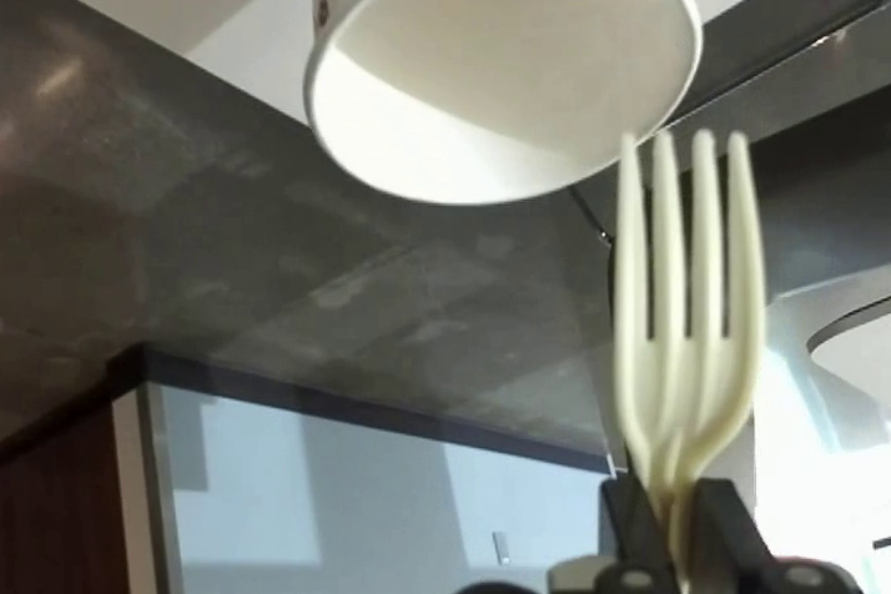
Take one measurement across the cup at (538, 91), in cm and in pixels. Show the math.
Physical size ≈ 8.8 cm
Edge pixels: (305, 91), (685, 91)
Size in pixels = 685 - 305 = 380 px
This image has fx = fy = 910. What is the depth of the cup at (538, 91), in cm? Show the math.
Depth = focal length · physical size / size in pixels = 910 · 8.8 / 380 = 21.1 cm
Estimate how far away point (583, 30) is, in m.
0.21
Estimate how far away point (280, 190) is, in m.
1.65
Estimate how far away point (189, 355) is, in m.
2.14
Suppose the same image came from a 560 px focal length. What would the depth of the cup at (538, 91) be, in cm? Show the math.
Depth = focal length · physical size / size in pixels = 560 · 8.8 / 380 = 13.0 cm
